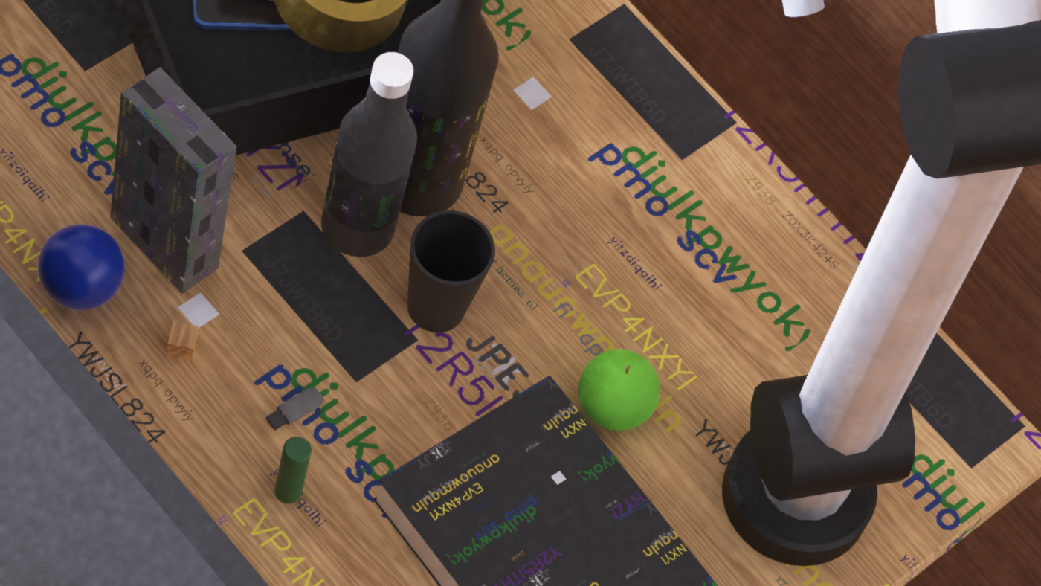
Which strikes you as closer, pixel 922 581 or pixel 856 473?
pixel 856 473

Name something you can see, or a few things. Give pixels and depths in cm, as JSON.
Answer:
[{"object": "bottle", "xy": [372, 163], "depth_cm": 235.6}, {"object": "cylinder", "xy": [292, 470], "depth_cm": 231.3}]

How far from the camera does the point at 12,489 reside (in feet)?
6.760

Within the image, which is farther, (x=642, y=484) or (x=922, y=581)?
(x=922, y=581)

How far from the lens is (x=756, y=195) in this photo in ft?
8.421

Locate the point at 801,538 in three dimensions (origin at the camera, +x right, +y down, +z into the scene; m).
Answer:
(0.216, 0.189, 2.381)

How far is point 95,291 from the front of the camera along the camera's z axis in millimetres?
2373

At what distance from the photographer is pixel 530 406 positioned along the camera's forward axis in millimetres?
2398

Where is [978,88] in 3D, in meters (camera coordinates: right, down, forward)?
(0.281, -0.125, 1.903)

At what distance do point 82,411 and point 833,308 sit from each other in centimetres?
84.9

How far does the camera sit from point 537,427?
239.0 cm

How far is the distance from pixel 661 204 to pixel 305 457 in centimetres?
41.7

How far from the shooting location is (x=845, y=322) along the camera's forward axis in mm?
2173

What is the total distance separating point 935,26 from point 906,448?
24.69 inches

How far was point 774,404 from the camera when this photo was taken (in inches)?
90.59

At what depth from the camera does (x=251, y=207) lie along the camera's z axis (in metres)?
2.485

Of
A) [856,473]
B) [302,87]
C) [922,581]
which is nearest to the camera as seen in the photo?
[856,473]

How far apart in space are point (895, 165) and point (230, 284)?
2.641 feet
